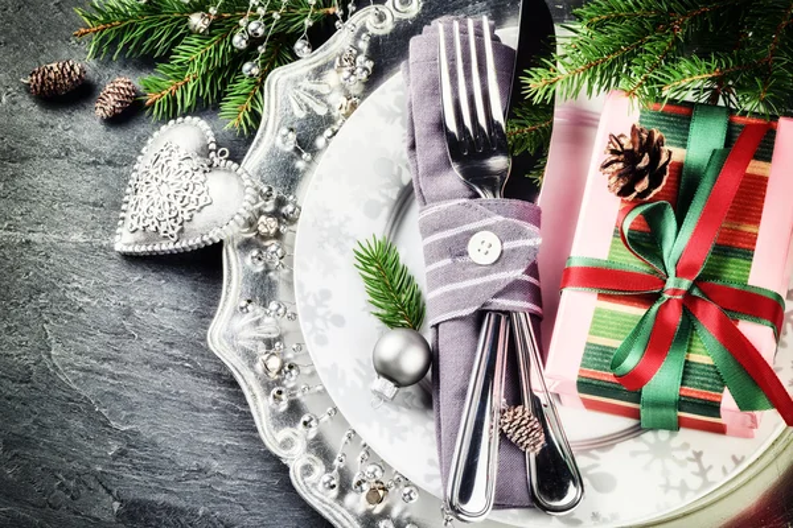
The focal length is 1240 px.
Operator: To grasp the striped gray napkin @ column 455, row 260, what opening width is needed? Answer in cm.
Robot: 4.6 centimeters
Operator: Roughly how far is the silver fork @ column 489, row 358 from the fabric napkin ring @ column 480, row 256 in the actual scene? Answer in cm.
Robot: 4.1 centimeters
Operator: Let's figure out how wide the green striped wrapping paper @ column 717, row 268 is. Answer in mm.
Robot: 54 millimeters
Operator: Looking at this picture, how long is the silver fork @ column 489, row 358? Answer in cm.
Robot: 20.1 centimeters
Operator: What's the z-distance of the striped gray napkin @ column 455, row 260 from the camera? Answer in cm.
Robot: 49.6 centimeters
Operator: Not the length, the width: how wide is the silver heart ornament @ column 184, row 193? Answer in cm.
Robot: 5.4 centimeters
